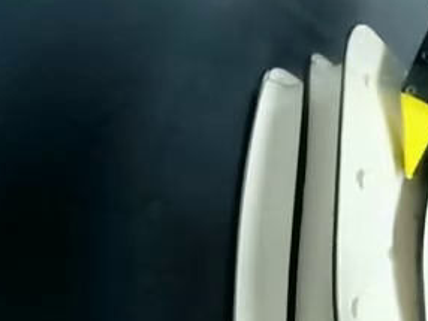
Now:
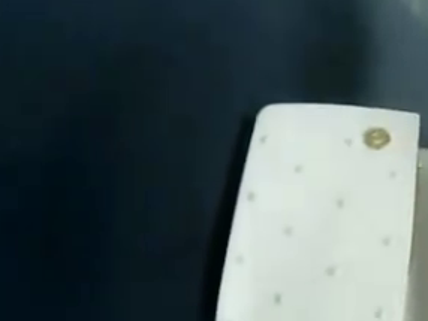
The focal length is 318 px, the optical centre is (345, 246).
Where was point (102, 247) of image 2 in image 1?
[73, 229]
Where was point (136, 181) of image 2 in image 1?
[141, 112]
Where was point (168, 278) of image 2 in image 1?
[197, 285]
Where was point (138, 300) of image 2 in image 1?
out of view
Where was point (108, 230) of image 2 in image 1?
[85, 197]
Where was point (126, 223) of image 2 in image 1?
[119, 184]
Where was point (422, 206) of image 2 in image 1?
out of view
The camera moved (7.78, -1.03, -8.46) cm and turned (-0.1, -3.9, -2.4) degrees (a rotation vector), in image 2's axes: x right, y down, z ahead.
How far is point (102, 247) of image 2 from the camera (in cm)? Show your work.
Same point in image 1: (73, 229)
Lens distortion: too large to triangulate
Depth ≈ 17.1 cm
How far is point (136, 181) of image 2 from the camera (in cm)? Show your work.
Same point in image 1: (141, 112)
Lens distortion: too large to triangulate
Depth ≈ 19.0 cm
